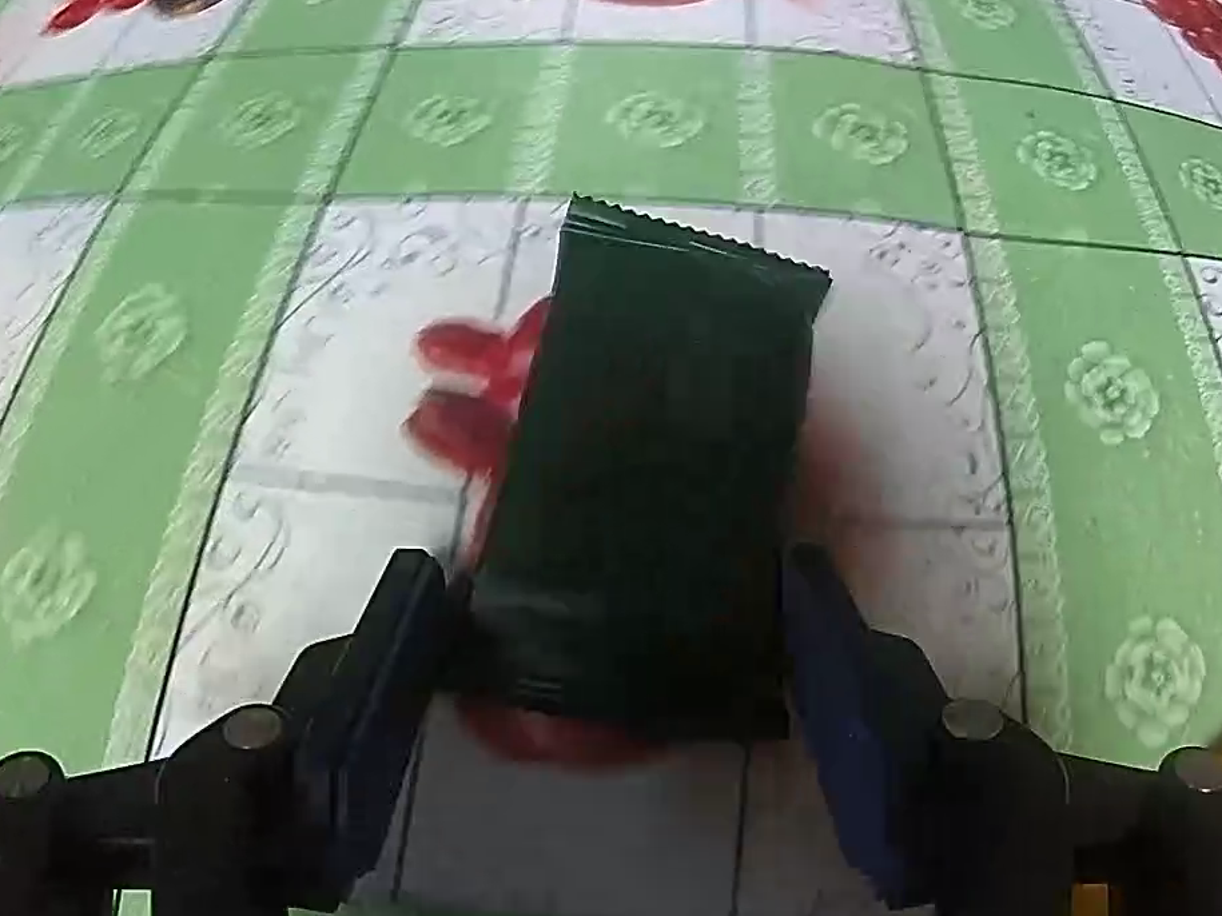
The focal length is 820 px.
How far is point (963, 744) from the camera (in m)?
0.072
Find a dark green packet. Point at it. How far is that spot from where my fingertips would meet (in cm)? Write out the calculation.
Where the fingertips would meet: at (610, 583), depth ≈ 12.9 cm
Dark green packet: at (623, 596), depth ≈ 11.5 cm
Ahead = object depth − fingertip depth = 11.5 − 12.9 = -1.4 cm
Right of the fingertips ≈ 0.2 cm
Down from the fingertips ≈ -0.2 cm
Total distance = √(ahead² + right² + down²) = √((-1.4)² + 0.2² + (-0.2)²) = 1.4 cm
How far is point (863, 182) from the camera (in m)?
0.175
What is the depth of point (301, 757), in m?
0.072
